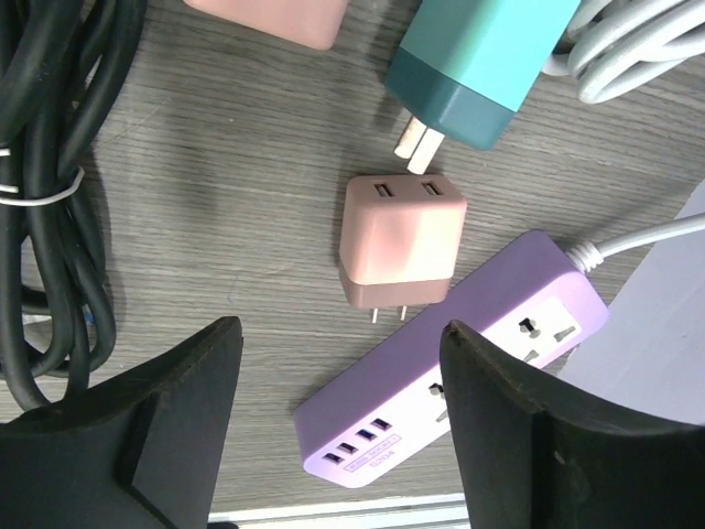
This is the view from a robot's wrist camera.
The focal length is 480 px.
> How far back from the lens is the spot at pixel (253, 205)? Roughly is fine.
0.17 m
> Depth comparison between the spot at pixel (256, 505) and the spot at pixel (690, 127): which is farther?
the spot at pixel (256, 505)
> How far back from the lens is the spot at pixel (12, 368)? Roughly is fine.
0.14 m
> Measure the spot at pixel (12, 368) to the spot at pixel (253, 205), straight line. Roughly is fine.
0.09 m
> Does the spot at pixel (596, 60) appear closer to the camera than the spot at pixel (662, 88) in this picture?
yes
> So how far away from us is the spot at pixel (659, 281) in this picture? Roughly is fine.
0.25 m
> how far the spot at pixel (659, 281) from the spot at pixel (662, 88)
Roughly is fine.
0.11 m
